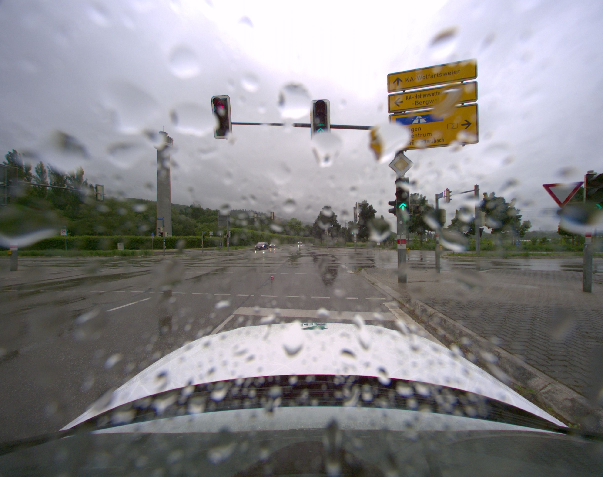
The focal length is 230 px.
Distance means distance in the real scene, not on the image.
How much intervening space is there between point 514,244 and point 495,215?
897cm

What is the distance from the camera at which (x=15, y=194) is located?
13200mm

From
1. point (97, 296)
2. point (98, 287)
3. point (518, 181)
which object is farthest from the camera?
point (98, 287)

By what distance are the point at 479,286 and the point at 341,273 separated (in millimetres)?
4770

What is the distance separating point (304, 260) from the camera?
15.8 m

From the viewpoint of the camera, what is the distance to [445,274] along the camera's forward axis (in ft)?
29.9

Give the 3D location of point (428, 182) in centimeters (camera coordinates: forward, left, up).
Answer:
(744, -405, 178)

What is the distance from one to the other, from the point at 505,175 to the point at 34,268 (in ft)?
83.2

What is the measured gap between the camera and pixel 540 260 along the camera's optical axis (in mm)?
14737

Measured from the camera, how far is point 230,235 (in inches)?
1538

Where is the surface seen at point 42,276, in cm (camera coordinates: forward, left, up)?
(1072, 1249, -185)

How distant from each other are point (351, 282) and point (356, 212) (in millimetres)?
26529

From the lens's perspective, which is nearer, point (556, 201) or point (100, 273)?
point (556, 201)

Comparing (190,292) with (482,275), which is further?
(482,275)

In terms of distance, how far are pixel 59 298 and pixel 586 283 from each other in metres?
16.1

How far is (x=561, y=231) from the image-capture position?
1809 inches

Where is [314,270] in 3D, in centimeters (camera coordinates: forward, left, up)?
(1090, -42, -161)

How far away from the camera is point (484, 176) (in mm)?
7075

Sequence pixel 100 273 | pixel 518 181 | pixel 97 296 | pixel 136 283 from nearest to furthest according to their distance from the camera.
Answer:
pixel 97 296, pixel 518 181, pixel 136 283, pixel 100 273

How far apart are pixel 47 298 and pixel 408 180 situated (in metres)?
11.3

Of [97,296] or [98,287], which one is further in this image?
[98,287]

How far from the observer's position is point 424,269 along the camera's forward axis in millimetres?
11136

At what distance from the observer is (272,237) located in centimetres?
7719
